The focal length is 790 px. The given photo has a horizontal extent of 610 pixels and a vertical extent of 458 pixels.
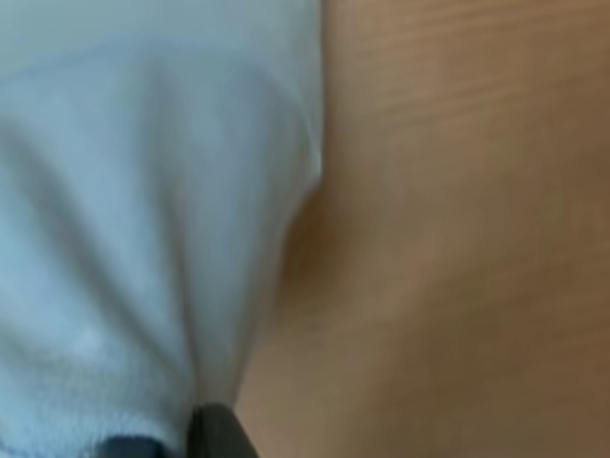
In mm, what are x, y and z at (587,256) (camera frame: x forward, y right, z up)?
(426, 140, -13)

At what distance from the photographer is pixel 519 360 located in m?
0.428

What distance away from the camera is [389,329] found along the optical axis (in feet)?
1.407

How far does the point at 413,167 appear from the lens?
16.80 inches

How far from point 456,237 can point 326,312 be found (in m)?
0.078

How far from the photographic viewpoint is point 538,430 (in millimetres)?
429

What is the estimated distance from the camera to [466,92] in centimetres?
42.5

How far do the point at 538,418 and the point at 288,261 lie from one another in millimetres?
147

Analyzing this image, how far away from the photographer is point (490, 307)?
1.403 feet

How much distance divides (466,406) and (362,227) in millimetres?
104

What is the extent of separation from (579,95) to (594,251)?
0.263ft

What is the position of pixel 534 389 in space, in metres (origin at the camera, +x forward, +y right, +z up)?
(0.428, 0.113, -0.080)

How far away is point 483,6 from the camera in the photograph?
1.390 feet

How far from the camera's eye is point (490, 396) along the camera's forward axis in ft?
1.407

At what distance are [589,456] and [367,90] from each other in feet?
0.706

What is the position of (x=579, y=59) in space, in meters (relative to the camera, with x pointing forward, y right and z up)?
(0.423, 0.139, 0.089)

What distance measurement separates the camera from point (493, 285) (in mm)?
427

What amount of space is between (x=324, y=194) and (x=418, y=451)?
0.142m
